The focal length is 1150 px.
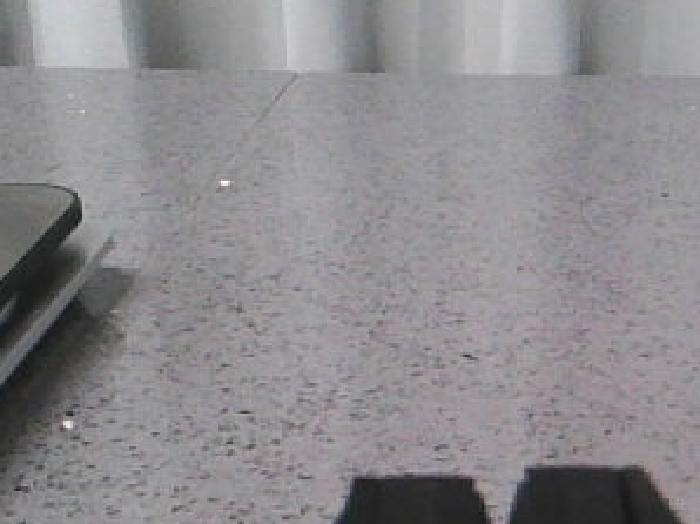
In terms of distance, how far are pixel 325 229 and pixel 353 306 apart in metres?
0.073

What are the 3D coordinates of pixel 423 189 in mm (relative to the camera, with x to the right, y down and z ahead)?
(32, -32, 499)

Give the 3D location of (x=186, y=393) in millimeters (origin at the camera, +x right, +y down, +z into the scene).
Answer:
(-47, 38, 346)

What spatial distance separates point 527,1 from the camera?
0.676m

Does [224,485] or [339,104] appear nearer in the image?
[224,485]

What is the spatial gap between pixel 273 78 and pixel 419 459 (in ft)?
1.357

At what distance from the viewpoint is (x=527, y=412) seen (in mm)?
326

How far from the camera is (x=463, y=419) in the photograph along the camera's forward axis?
0.326m

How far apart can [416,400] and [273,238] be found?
0.137 m

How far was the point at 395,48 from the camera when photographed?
2.377ft

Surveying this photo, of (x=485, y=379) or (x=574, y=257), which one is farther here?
(x=574, y=257)

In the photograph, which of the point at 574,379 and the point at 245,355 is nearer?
the point at 574,379

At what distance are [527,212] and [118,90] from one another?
28.8 cm

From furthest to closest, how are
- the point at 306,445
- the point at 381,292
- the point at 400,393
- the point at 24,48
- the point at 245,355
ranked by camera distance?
the point at 24,48 > the point at 381,292 > the point at 245,355 > the point at 400,393 > the point at 306,445

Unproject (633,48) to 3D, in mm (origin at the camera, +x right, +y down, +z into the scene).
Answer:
(175, -133, 703)

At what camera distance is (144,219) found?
0.478 metres

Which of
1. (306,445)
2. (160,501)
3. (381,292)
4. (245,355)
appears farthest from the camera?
(381,292)

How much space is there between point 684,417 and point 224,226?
0.699ft

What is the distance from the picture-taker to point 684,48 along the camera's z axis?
2.268ft

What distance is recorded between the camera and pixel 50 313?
35.3 centimetres

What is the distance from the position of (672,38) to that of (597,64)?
0.158 ft

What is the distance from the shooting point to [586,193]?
19.25 inches

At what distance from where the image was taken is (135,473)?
310mm
